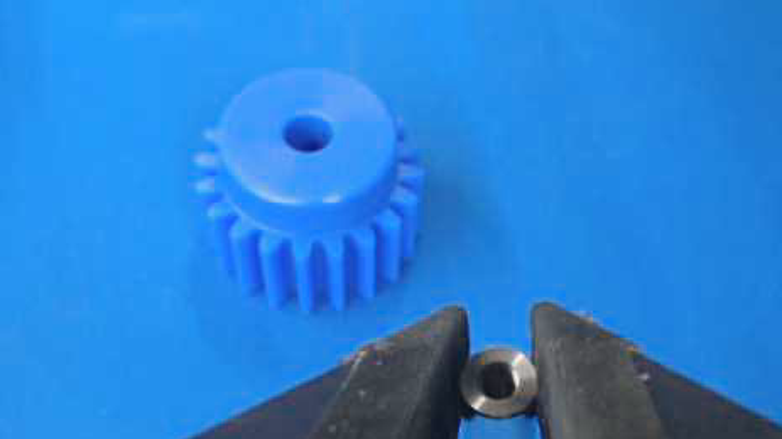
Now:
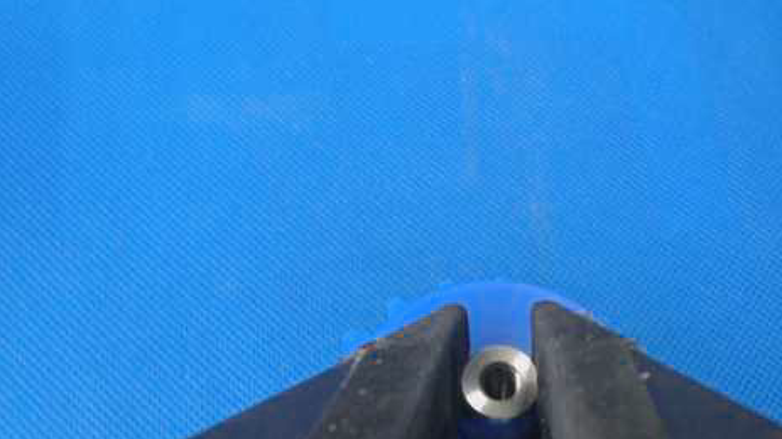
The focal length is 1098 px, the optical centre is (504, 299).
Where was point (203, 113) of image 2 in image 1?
[137, 33]
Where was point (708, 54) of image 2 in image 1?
out of view
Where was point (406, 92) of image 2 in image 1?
[266, 15]
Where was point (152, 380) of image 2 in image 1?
[115, 176]
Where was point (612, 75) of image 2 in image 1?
out of view
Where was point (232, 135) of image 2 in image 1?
[156, 44]
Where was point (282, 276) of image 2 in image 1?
[192, 118]
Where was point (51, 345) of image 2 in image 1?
[51, 161]
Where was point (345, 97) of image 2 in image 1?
[227, 20]
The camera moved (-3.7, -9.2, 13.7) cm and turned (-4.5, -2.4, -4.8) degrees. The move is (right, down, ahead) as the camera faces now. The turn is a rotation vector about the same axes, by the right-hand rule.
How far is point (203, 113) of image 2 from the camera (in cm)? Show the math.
In image 1: (137, 33)
Lens distortion: small
With the camera's turn undone = (137, 33) rotated by (4.5, 2.4, 4.8) degrees = (207, -85)
Parallax in y = -85 − 113 = -198 px
Pixels from centre = -85 − 299 = -384 px
Depth = (focal length × move down − pixels from centre × move ahead) / parallax = (1098 × (-9.2) − (-384) × 13.7) / (-198) = (-10101.6 − (-5260.8)) / (-198) = -4840.8 / (-198) = 24.4 cm
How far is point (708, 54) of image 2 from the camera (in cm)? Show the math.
In image 1: out of view, so can't triangulate
Estimated depth ≈ 26.4 cm
